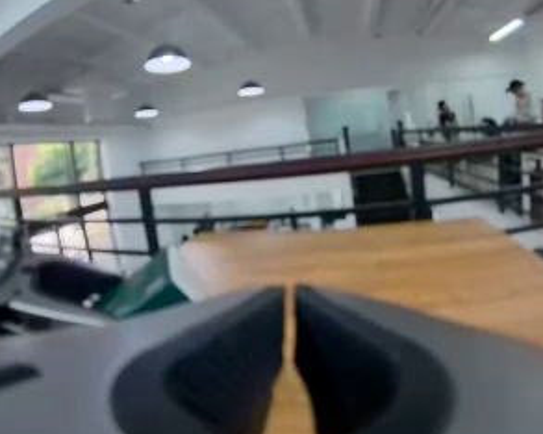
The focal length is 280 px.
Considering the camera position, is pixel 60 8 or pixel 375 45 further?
pixel 375 45

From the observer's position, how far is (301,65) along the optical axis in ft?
18.485

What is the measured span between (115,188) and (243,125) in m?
5.389

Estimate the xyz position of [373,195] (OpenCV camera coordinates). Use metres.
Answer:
(1.832, -0.344, 4.833)

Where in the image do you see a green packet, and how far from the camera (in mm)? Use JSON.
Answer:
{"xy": [143, 280], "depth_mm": 264}

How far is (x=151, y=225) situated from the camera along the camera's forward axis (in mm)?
1387

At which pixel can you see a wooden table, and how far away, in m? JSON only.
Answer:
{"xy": [430, 264], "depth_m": 0.603}

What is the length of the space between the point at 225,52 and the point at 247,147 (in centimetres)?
230.1

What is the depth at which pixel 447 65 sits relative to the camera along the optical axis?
15.728 feet

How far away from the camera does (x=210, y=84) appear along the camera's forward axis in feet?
19.870

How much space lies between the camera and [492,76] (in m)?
4.415

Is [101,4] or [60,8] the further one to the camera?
[101,4]

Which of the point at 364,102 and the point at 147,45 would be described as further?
the point at 364,102

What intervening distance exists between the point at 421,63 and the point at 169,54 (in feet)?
17.347

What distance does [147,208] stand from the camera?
1362 millimetres

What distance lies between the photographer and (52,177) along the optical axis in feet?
17.777

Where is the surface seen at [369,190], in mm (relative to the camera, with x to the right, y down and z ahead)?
(1787, -451, 4889)

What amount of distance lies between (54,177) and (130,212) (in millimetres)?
2026

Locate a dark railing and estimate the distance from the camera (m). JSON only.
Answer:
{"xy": [301, 169], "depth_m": 1.119}

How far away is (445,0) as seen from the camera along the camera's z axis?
3.355 metres
